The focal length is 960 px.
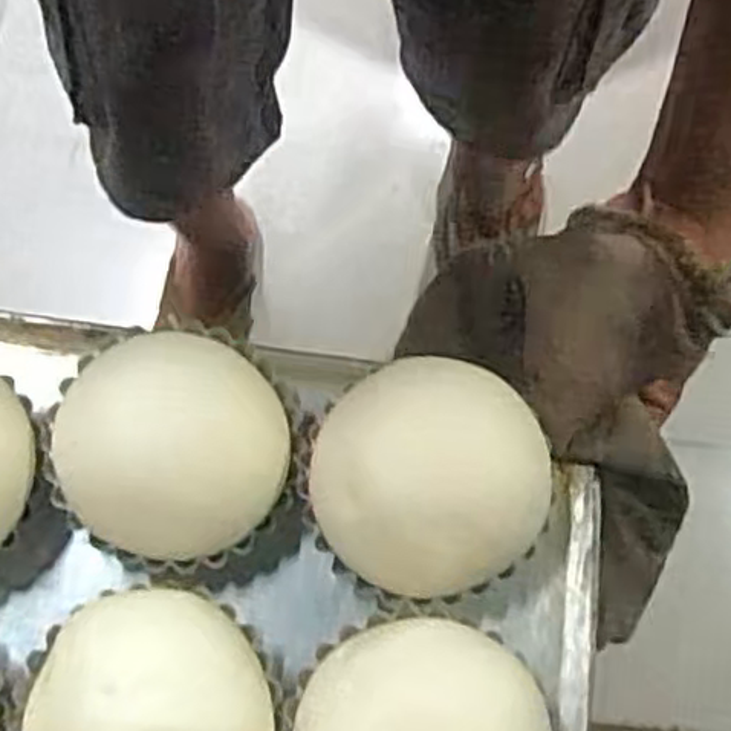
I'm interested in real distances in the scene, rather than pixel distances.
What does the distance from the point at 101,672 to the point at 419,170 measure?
0.89m

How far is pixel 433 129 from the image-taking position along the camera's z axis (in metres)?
1.13

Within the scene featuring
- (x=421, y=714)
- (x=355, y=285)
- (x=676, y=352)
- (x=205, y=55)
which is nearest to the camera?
(x=421, y=714)

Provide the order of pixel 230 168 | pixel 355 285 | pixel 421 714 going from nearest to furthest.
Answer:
pixel 421 714
pixel 230 168
pixel 355 285

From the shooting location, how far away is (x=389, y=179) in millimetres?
1130

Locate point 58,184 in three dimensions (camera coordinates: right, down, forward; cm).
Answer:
(-39.5, -23.0, 124.1)

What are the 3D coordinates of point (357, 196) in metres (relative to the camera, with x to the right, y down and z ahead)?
(-0.011, -0.191, 1.122)

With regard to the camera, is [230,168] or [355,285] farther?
[355,285]

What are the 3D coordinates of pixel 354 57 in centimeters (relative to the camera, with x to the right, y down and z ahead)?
(-1.5, -34.4, 111.9)

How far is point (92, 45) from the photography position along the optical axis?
1.843 ft

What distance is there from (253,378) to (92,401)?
6.5cm

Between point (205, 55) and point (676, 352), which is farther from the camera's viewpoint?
point (205, 55)

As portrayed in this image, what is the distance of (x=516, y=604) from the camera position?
15.46 inches

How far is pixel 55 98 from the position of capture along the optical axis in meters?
1.23

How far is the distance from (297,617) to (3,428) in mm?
141

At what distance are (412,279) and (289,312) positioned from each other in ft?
0.49

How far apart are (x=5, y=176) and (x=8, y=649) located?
936 millimetres

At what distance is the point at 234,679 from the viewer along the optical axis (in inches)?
13.15

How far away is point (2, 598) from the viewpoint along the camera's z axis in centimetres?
38.0

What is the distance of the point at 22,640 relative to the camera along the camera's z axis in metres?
0.37

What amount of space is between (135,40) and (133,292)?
69.1 centimetres

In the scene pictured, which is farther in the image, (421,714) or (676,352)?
(676,352)

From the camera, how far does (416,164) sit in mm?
1133
